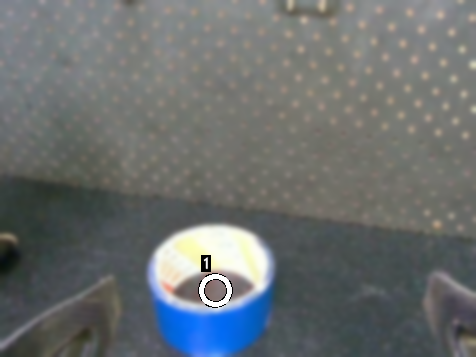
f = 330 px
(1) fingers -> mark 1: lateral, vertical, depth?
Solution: left: 5.1cm, down: 14.0cm, forward: 12.5cm
